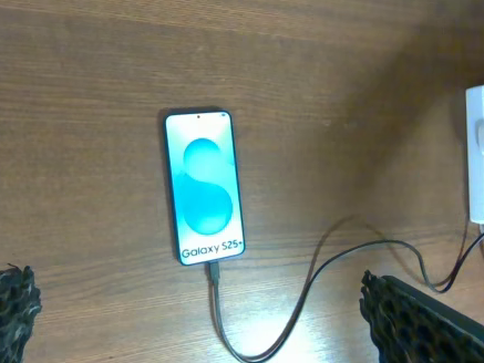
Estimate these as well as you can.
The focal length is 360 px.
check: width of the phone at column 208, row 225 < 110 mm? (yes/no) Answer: Yes.
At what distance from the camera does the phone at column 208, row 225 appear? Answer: 382 mm.
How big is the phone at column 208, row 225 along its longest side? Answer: 157 mm.
